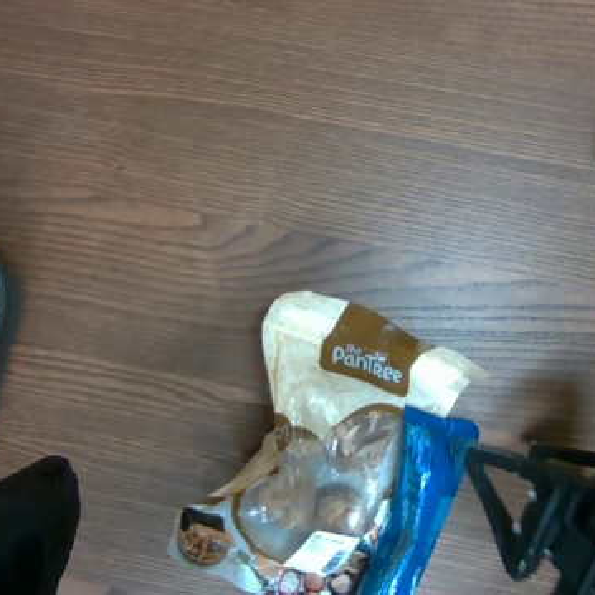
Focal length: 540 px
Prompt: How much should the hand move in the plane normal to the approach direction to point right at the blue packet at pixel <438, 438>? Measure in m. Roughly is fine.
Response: 0.06 metres to the right, then 0.18 metres down

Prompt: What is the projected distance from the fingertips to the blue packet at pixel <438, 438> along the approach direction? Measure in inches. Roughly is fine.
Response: 9 inches

